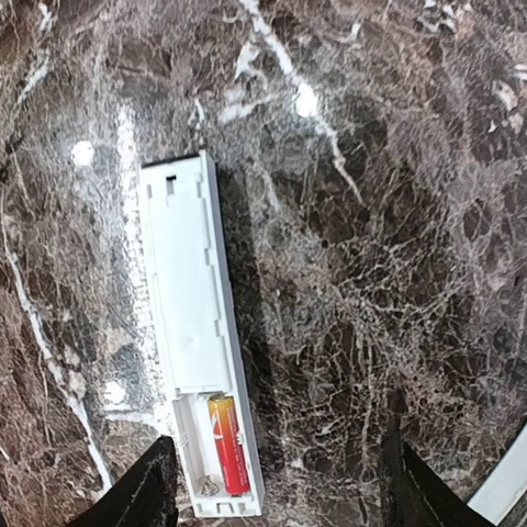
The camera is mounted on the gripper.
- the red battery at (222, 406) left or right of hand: Left
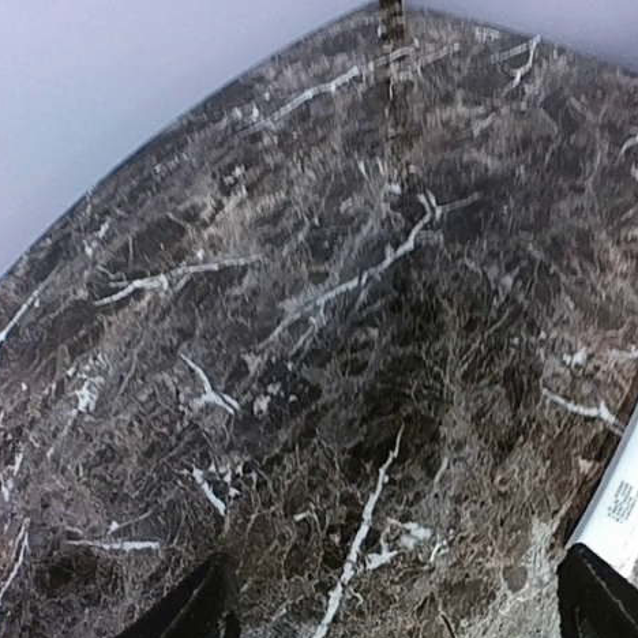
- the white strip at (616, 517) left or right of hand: Right
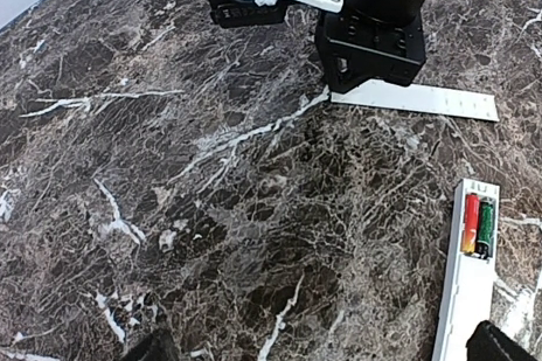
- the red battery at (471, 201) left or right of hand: Right
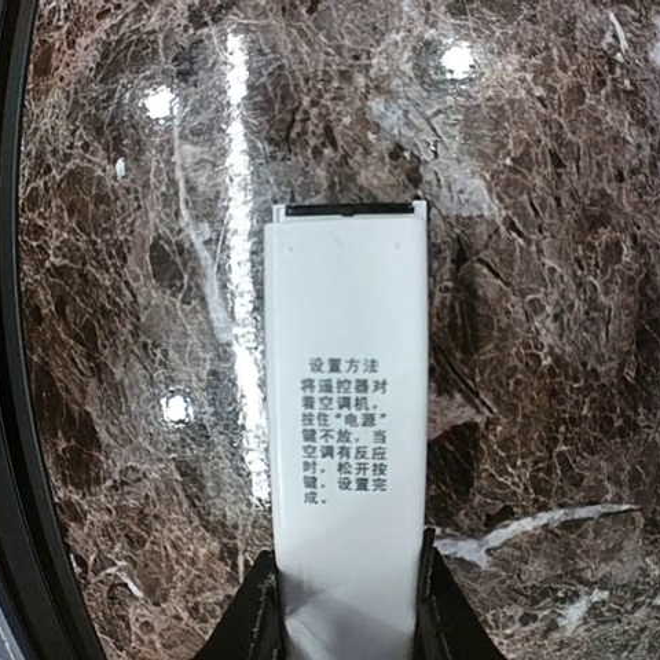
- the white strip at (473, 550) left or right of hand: Right
